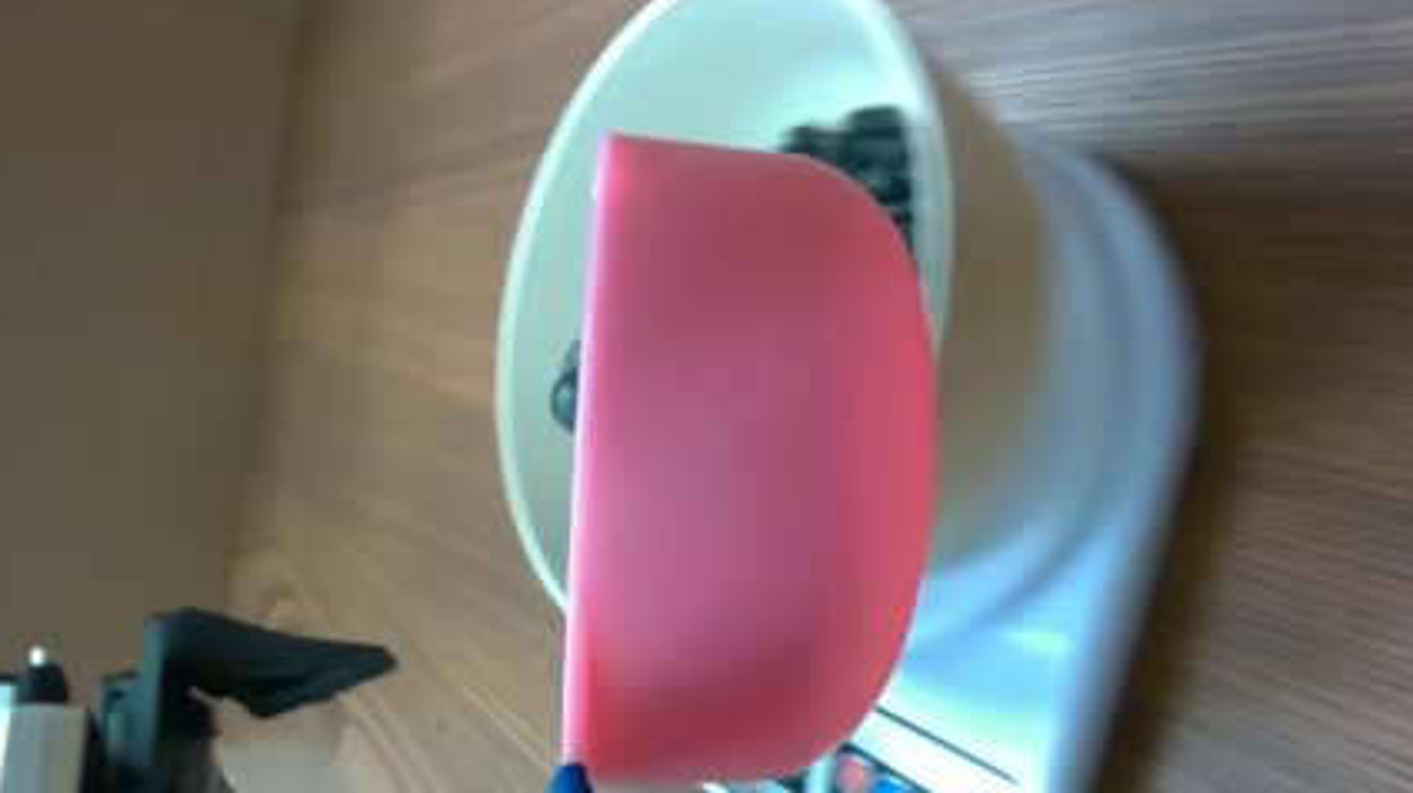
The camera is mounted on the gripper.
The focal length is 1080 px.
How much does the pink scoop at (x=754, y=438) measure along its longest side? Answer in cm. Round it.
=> 7 centimetres.
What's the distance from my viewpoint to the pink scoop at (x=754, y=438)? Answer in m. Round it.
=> Roughly 0.11 metres from the viewpoint.
